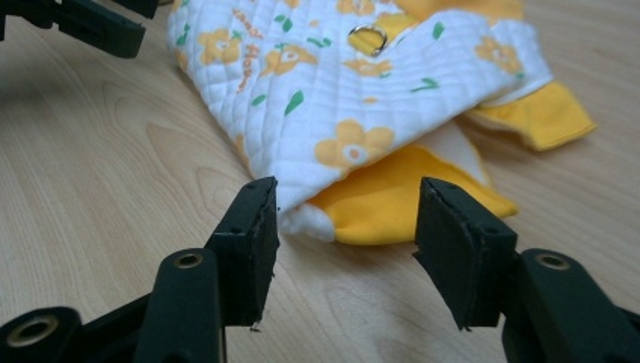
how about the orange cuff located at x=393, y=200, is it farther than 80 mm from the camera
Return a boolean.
true
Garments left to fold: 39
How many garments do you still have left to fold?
I still have 39 garments left to fold.
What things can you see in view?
I can see black gripper jaws, a white and yellow quilted fabric item with a metal ring, and a wood-grain surface.
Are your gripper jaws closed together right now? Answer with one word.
No
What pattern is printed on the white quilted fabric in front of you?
It has yellow-orange flowers and small green leaves printed on it.
